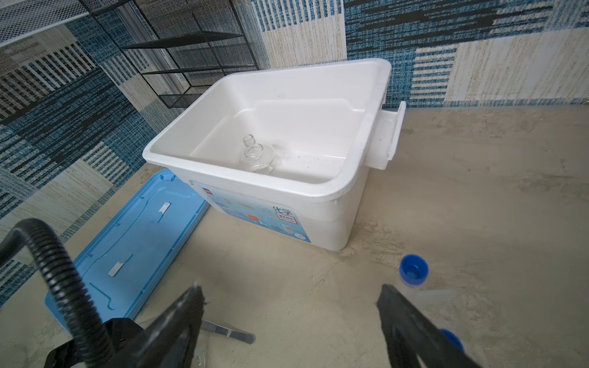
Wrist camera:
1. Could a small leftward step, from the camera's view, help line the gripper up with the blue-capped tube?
No
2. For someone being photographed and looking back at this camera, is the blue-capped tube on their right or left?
Left
